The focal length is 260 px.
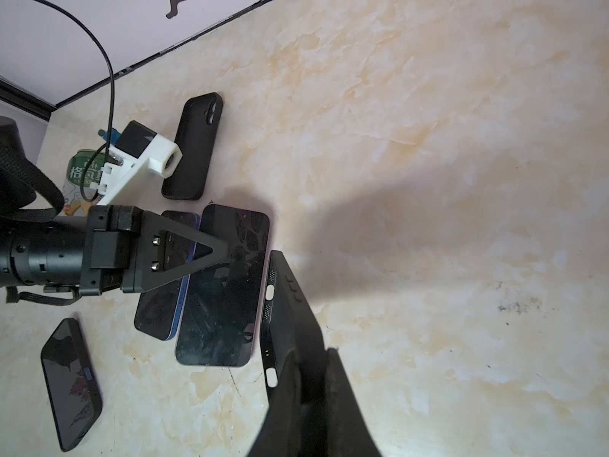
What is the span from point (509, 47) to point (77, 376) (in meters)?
0.614

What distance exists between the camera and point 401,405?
204 mm

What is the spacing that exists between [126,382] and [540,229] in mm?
461

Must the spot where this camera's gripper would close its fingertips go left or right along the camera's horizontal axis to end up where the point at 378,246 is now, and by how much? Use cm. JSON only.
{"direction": "right", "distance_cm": 6.6}

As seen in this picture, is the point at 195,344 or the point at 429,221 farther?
the point at 195,344

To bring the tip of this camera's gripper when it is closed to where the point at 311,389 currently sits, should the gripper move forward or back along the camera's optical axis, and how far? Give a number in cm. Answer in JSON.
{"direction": "back", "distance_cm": 1.8}

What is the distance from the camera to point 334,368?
0.083 meters

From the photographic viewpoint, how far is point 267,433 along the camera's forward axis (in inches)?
2.46

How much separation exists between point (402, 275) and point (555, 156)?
14.6cm

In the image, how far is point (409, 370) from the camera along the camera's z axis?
20.7 cm

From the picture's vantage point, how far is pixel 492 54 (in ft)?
0.741

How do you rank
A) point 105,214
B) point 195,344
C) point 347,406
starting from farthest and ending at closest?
1. point 195,344
2. point 105,214
3. point 347,406

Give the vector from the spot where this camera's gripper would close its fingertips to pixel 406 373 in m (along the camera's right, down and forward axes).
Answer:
(0.080, 0.061, 0.111)

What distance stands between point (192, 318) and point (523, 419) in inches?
11.88

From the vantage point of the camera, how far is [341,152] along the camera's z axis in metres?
0.271

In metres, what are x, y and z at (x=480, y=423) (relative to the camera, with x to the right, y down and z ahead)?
(0.124, 0.128, 0.182)

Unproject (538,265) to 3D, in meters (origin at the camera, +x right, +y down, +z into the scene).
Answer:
(0.172, 0.025, 0.184)

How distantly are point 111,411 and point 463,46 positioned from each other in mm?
554

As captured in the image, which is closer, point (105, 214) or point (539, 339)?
point (539, 339)

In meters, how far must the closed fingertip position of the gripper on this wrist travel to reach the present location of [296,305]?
0.021

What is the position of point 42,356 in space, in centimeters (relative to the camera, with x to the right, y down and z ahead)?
(-39.0, 17.8, 40.3)

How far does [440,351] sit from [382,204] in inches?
4.85

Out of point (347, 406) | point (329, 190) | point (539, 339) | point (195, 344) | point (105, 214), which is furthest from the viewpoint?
point (195, 344)

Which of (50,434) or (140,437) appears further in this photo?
(50,434)

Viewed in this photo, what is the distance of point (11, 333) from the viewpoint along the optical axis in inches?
18.67

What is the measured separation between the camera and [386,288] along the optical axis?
8.88 inches

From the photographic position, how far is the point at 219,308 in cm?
28.7
